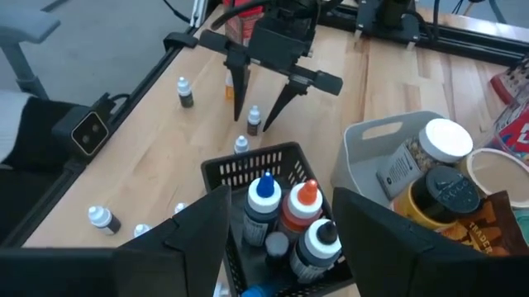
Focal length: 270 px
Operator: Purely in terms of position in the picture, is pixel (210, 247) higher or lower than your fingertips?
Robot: Pixel (210, 247) is lower in the picture.
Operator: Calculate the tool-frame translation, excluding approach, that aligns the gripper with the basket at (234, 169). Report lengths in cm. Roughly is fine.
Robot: In the tool frame, pointing the fingers straight at the basket at (234, 169) calls for a shift of 4 cm left and 7 cm down.
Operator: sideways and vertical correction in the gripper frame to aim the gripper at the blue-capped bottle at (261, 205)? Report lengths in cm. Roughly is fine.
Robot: To line the gripper up with the blue-capped bottle at (261, 205) in its own frame, it should move 1 cm left and 6 cm down.
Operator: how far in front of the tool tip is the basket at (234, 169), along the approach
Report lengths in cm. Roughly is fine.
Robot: The basket at (234, 169) lies ahead of the gripper tips, along the gripper axis, by 19 cm.
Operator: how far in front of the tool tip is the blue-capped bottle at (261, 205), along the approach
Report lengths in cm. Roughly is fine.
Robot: The blue-capped bottle at (261, 205) lies ahead of the gripper tips, along the gripper axis, by 9 cm.
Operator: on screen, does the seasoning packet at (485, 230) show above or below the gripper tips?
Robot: The seasoning packet at (485, 230) appears below the gripper tips in the photo.
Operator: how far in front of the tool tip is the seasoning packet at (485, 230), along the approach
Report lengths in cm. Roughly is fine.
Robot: The seasoning packet at (485, 230) lies ahead of the gripper tips, along the gripper axis, by 8 cm.
